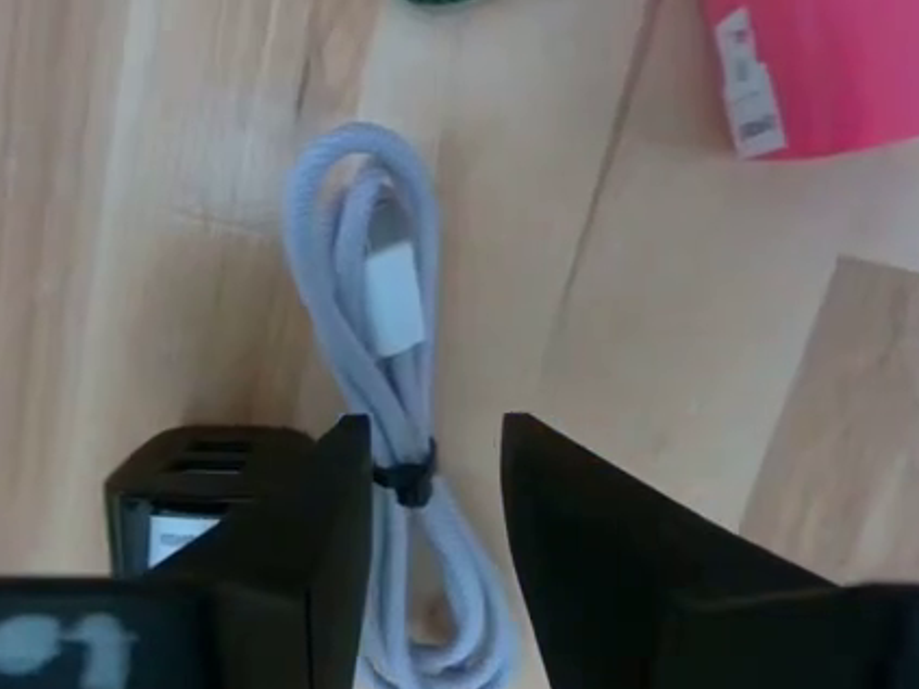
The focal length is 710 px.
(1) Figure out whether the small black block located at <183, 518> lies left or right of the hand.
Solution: Left.
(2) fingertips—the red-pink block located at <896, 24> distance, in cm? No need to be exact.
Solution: 8 centimeters.
